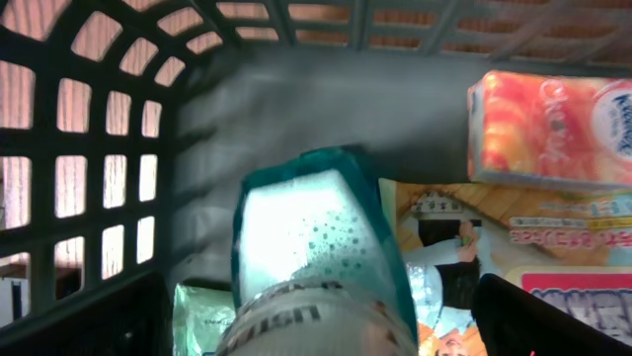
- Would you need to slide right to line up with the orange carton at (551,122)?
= Yes.
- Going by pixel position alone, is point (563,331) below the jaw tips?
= Yes.
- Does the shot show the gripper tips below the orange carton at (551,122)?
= Yes.
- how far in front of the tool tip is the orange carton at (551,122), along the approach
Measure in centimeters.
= 7.7
